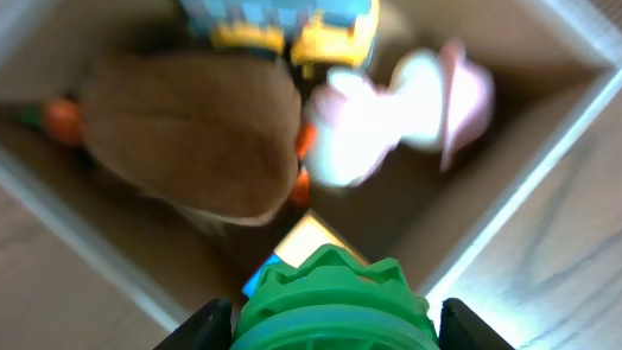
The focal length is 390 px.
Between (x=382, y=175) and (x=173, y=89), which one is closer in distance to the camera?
(x=173, y=89)

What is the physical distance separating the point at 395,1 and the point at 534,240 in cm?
16.9

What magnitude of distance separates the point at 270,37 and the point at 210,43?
0.03 m

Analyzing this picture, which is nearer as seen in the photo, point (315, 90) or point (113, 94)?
point (113, 94)

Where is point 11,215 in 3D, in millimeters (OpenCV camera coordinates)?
(-182, 25, 240)

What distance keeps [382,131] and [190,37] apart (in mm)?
103

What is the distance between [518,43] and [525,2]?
0.97 inches

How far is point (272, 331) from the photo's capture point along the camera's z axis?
73mm

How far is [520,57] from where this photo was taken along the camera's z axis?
6.82 inches

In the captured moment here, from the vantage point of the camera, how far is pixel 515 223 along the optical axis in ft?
0.78

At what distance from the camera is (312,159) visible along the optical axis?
188 mm

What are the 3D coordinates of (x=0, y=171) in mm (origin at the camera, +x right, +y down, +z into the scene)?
(-108, -1, 138)

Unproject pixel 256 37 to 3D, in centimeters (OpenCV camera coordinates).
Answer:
(-2.5, -6.3, 18.0)

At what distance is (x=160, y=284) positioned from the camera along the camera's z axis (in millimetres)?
143

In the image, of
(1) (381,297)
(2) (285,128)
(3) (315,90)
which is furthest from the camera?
(3) (315,90)

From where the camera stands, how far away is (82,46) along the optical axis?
0.552ft

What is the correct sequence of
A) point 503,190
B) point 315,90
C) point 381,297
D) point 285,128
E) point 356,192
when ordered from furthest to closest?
point 356,192 > point 315,90 > point 285,128 > point 503,190 > point 381,297

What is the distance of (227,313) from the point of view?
92 mm

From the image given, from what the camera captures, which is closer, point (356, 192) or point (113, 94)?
point (113, 94)

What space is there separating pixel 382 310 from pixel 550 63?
145 millimetres

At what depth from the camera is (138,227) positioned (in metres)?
0.18

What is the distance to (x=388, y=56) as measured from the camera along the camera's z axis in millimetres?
233

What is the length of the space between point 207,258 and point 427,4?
0.579 feet
